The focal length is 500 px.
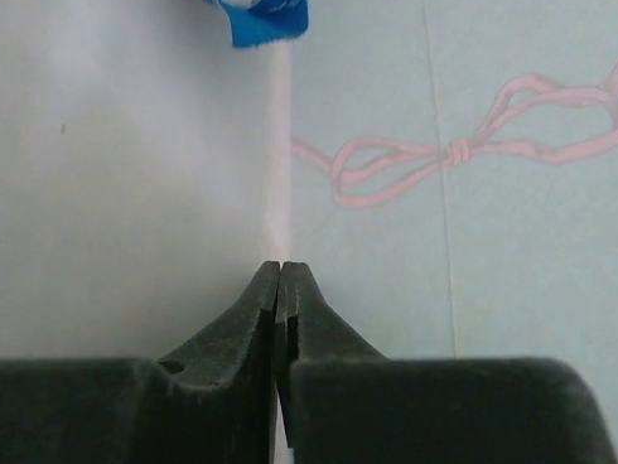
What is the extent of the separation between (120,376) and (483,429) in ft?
0.079

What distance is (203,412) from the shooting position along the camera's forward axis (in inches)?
1.79

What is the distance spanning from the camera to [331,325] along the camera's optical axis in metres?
0.094

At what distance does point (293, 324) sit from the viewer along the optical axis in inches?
3.74

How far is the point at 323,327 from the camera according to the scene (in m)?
0.093

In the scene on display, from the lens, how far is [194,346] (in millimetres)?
85

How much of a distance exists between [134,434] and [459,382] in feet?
0.070

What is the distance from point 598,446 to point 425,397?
0.011 metres

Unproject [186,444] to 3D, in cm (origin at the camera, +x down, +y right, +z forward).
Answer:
(1.7, -1.0, 4.0)

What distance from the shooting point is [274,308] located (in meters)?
0.107

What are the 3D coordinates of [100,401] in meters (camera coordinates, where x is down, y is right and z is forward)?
(0.011, -0.014, 0.033)

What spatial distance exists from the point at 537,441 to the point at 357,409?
0.011m

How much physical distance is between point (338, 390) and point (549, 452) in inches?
0.53

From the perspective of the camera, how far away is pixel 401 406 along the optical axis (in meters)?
0.033

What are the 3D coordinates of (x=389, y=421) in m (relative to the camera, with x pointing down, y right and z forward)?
(0.012, 0.005, 0.032)

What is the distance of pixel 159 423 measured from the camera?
0.034 metres

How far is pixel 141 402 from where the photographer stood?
0.108ft
